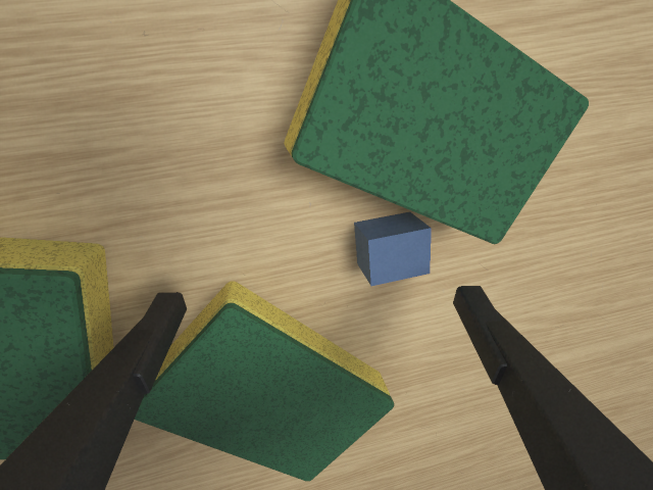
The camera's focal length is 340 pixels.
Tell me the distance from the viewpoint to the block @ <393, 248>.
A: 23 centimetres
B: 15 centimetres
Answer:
B
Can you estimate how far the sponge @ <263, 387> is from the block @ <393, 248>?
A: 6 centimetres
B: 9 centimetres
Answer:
B
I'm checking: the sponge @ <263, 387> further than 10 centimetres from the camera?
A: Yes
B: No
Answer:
A
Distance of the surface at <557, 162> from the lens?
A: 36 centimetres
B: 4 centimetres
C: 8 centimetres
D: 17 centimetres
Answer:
D
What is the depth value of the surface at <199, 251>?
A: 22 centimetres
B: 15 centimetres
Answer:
B
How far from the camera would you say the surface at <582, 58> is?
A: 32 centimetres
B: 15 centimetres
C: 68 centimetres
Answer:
B
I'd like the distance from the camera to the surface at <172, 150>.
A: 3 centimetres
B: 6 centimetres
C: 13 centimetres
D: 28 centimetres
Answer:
C
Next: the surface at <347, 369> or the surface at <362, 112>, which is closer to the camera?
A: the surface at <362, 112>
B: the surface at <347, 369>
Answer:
A
